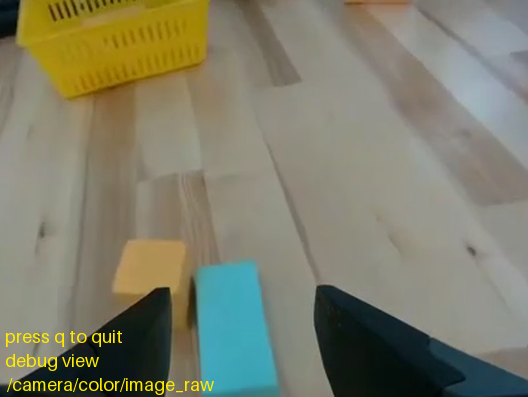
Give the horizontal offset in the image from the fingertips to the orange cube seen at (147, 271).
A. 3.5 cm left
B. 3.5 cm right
A
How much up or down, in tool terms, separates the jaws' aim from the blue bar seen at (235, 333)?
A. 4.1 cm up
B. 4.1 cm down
B
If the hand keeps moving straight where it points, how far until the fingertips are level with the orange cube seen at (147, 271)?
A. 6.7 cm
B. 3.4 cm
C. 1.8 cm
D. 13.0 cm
A
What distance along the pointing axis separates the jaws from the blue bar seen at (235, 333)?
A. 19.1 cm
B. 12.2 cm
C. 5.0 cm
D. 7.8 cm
C
